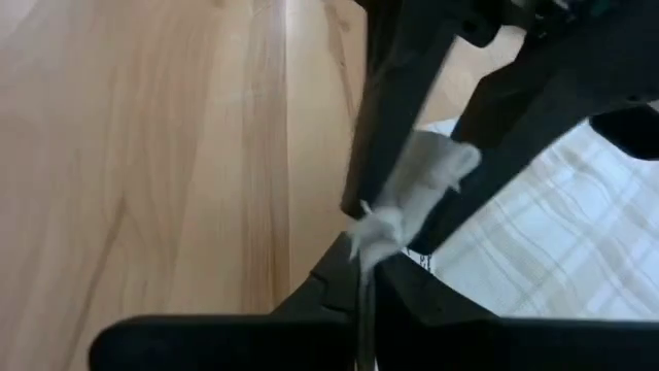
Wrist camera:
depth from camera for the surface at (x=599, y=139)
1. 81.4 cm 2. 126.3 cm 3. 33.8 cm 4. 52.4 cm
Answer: 3. 33.8 cm
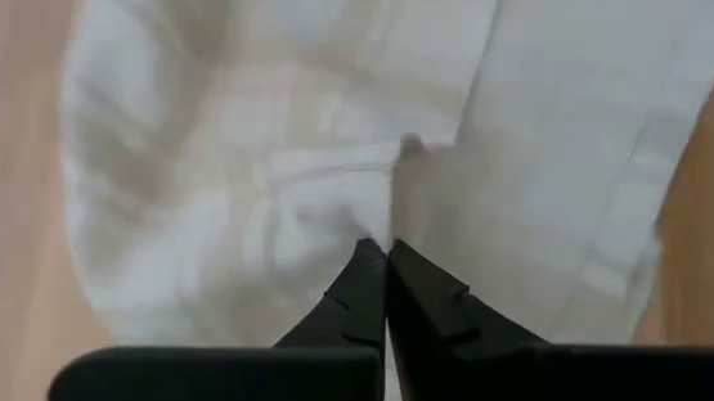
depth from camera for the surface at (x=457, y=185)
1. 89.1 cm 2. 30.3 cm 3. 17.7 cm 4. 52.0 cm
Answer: 3. 17.7 cm
